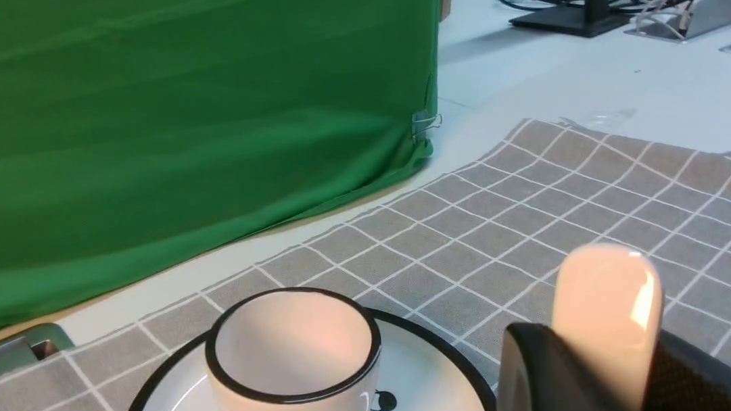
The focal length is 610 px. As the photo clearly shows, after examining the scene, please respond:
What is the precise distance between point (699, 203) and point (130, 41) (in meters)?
0.501

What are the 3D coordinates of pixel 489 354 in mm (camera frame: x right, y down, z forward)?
(78, 93, 384)

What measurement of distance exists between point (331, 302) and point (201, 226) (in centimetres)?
22.8

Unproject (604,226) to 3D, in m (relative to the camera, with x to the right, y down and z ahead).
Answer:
(0.204, 0.018, 0.532)

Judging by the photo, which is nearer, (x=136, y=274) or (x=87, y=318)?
(x=87, y=318)

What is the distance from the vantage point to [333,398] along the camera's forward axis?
0.791ft

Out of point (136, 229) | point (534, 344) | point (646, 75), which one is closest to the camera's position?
point (534, 344)

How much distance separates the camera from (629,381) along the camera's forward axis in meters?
0.103

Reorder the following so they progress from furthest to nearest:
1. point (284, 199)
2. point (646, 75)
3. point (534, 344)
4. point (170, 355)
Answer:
1. point (646, 75)
2. point (284, 199)
3. point (170, 355)
4. point (534, 344)

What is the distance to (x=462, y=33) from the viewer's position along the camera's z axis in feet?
3.830

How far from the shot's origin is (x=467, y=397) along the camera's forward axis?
1.079ft

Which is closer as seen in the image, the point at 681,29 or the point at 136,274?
the point at 136,274

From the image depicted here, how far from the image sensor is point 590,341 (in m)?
0.103

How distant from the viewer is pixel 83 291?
0.420 m

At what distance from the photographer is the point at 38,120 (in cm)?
37.1

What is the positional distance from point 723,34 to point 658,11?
4.99 inches

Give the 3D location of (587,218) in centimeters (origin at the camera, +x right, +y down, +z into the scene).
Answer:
(19.4, 1.1, 54.4)

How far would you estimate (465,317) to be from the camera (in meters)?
0.416

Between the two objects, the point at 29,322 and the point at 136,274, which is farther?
the point at 136,274

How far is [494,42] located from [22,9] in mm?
893

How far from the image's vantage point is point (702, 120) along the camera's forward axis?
2.507 feet

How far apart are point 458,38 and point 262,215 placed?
2.422 feet

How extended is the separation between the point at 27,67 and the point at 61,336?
16.8 cm
